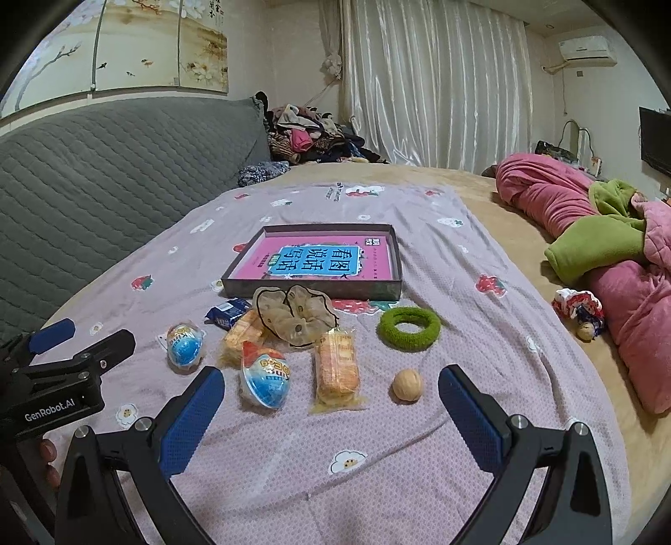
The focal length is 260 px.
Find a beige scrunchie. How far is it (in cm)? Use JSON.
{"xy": [296, 317], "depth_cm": 32.1}
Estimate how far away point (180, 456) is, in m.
0.063
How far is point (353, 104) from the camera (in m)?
2.075
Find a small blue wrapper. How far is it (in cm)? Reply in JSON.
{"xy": [229, 312], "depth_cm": 34.7}
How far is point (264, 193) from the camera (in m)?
0.932
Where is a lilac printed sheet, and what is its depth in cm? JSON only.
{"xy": [420, 482], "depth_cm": 16.6}
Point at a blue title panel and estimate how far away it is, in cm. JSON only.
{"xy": [319, 258], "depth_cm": 50.1}
